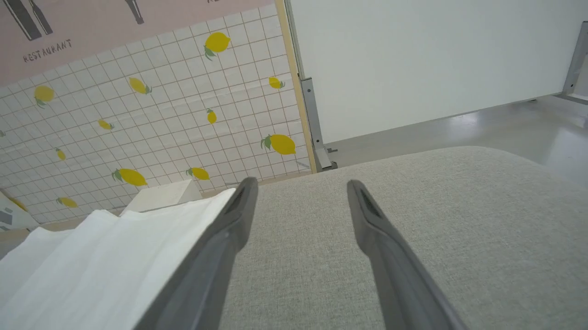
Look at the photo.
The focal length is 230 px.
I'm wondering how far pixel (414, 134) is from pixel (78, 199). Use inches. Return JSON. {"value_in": 58.6}
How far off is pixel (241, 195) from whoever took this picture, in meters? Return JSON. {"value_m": 0.098}
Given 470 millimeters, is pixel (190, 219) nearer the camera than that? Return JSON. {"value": true}
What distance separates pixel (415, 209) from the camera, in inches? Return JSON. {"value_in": 8.8}
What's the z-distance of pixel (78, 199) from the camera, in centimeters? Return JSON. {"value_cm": 90.2}
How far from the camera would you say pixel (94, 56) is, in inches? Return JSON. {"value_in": 25.0}
